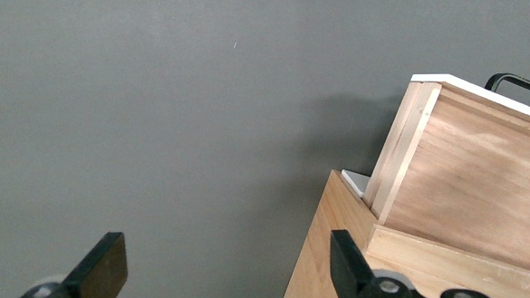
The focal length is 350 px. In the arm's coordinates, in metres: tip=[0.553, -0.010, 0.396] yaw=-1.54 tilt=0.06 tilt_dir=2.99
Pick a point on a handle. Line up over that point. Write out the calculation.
Handle: at (515, 79)
Where the gripper would land: (248, 123)
Error right in the image ≈ 0.326 m
Error up in the image ≈ 0.070 m
Image right, in the arm's axes = (cos(yaw), sin(yaw)) = (cos(-1.54), sin(-1.54)) = (0.031, -1.000)
Image up, in the arm's axes = (-sin(yaw), cos(yaw)) = (1.000, 0.031)
Move = error right * image right + error up * image up = 0.326 * (0.031, -1.000) + 0.070 * (1.000, 0.031) = (0.080, -0.324) m
Target = tip + move = (0.553, -0.010) + (0.080, -0.324) = (0.633, -0.334) m
Length of the move = sqrt(0.080^2 + (-0.324)^2) = 0.334 m
Lined up before the move (within 0.02 m)? 0.334 >= 0.02, so no
